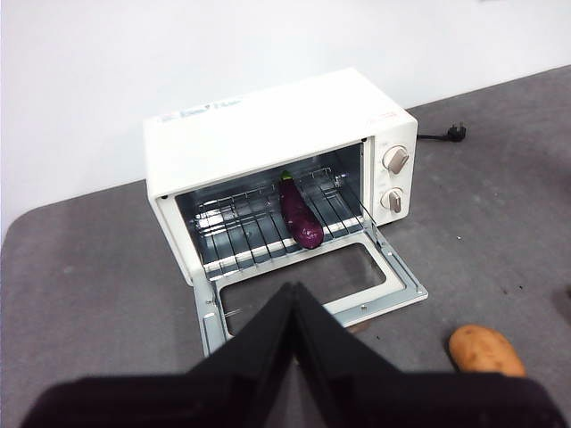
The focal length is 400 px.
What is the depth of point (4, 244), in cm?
77.2
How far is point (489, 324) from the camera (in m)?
0.53
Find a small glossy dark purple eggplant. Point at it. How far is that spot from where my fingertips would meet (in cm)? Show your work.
Where the fingertips would meet: at (295, 311), depth ~ 12.3 cm
Small glossy dark purple eggplant: at (301, 215), depth ~ 55.5 cm
Ahead = object depth - fingertip depth = 55.5 - 12.3 = 43.2 cm
Right of the fingertips ~ 1.1 cm
Down from the fingertips ~ -2.9 cm
Straight-line distance = sqrt(ahead**2 + right**2 + down**2) = sqrt(43.2**2 + 1.1**2 + (-2.9)**2) = 43.3 cm
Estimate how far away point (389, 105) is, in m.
0.57
